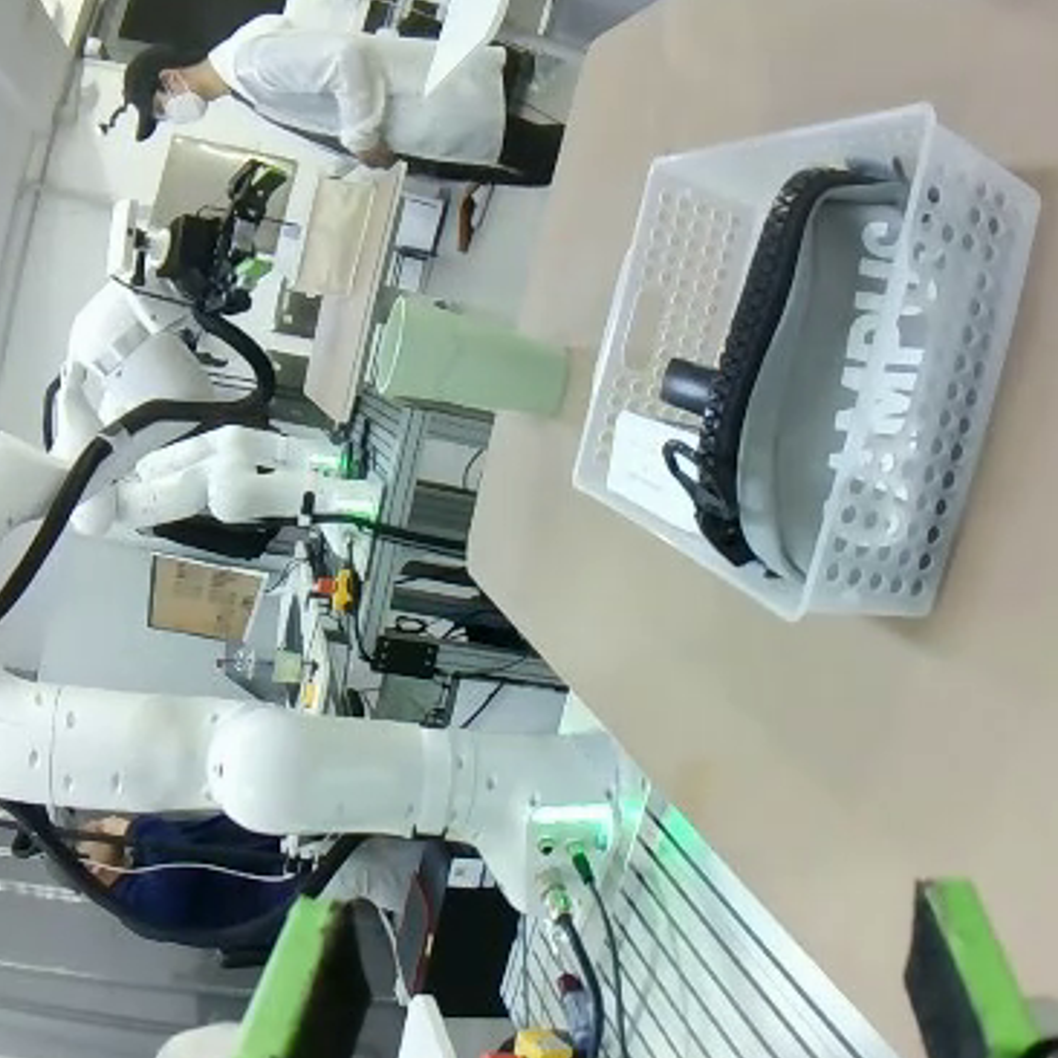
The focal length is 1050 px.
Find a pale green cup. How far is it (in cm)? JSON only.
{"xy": [478, 354], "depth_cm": 90.8}
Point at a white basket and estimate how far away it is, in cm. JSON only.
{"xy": [969, 252], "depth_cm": 39.1}
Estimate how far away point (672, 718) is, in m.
0.651
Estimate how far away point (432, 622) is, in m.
2.770
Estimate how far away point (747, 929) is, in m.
0.770
